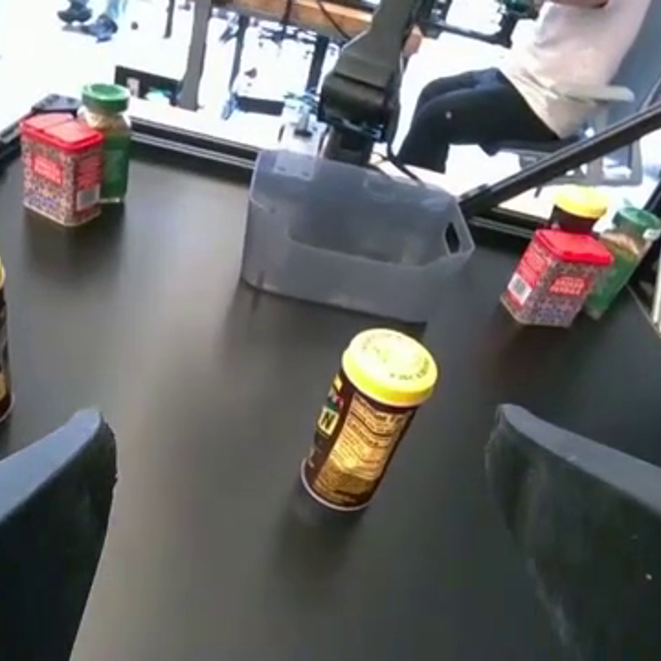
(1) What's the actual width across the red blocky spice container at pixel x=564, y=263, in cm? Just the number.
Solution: 7.8
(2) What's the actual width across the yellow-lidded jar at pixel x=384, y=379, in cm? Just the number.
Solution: 4.8
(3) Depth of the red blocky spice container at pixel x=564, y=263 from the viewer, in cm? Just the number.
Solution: 61.6
